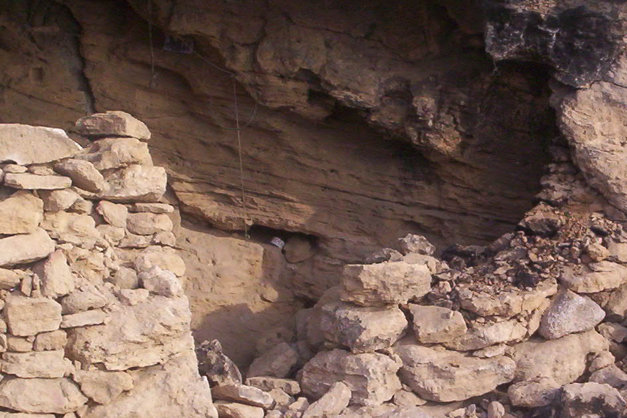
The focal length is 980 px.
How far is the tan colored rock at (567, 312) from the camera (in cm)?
569.9
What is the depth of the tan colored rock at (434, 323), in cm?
549.2
